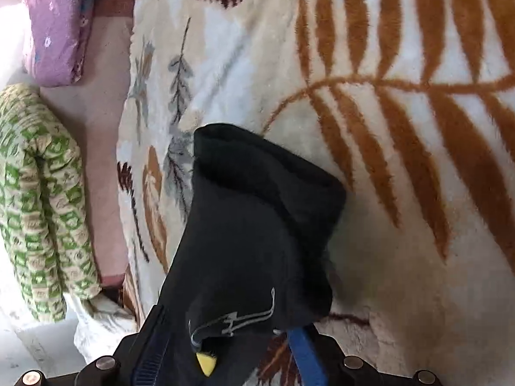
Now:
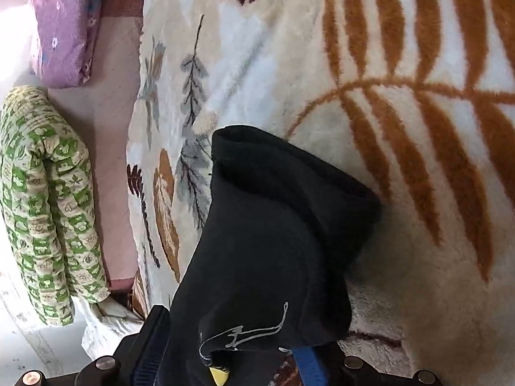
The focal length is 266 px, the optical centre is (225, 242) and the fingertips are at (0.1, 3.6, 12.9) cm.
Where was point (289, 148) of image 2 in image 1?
[264, 145]
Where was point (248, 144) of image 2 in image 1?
[227, 142]
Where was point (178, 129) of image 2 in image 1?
[166, 127]
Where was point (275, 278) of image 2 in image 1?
[256, 266]
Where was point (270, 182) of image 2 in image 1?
[246, 178]
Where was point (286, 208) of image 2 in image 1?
[262, 202]
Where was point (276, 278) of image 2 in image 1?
[257, 267]
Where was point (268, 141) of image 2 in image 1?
[245, 139]
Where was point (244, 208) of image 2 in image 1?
[224, 202]
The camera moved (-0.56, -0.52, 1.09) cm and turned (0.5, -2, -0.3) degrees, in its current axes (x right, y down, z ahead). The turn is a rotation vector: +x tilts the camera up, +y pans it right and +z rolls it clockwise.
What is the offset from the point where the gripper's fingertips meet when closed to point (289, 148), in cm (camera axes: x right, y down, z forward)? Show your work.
Match in image 1: (264, 145)
Lens distortion: too large to triangulate
Estimated depth ≈ 11.3 cm
Right of the camera ≈ 2.9 cm
Down from the camera ≈ -4.2 cm
From the fingertips = (right, down, depth) − fingertips = (2.9, -4.2, 11.3) − (0.1, 3.6, 12.9) = (2.8, -7.8, -1.6) cm
Between the fingers? no
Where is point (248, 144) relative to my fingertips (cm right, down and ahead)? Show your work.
Match in image 1: (227, 142)
Lens distortion: too large to triangulate
Estimated depth ≈ 11.9 cm
Right of the camera ≈ 1.1 cm
Down from the camera ≈ -4.6 cm
From the fingertips = (right, down, depth) − fingertips = (1.1, -4.6, 11.9) − (0.1, 3.6, 12.9) = (1.0, -8.2, -1.0) cm
Between the fingers? no
